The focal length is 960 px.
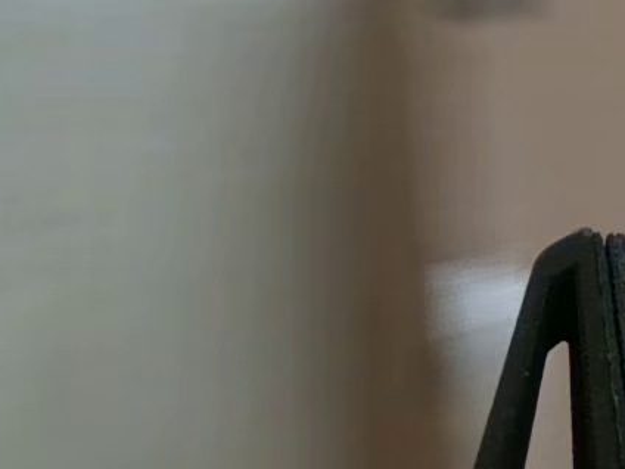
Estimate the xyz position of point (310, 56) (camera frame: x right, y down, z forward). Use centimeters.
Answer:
(0.1, -8.0, 45.0)

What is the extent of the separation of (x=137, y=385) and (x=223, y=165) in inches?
3.97

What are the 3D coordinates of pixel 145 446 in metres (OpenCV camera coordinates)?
(-0.069, 0.091, 0.427)

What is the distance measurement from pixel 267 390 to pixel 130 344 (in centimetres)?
6.2

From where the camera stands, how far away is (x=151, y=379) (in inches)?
16.85

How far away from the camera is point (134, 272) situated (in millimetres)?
427

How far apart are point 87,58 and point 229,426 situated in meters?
0.17

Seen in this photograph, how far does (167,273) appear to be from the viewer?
0.43 meters

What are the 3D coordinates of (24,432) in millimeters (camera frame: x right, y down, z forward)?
(-113, 81, 414)

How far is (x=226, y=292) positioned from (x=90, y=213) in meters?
0.06

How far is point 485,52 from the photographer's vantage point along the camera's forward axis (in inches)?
12.35

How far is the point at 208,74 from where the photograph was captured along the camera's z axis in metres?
0.44

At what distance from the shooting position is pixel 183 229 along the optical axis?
433 mm

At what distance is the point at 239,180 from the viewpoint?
440 millimetres

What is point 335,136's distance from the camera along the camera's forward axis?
452mm

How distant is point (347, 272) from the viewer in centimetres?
45.2
